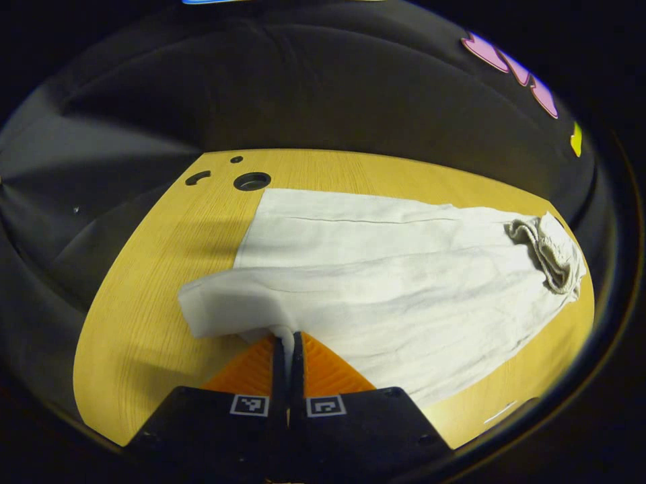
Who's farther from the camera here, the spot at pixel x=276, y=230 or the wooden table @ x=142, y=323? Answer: The spot at pixel x=276, y=230
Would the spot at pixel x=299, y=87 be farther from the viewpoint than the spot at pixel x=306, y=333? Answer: Yes
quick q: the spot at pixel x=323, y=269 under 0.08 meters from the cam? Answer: No
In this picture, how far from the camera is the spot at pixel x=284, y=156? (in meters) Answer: About 0.338 meters
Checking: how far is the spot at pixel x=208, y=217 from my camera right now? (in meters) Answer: About 0.225 meters
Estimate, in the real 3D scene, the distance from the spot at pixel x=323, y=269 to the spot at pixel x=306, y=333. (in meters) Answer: About 0.063 meters
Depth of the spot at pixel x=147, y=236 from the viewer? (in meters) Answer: About 0.197 meters
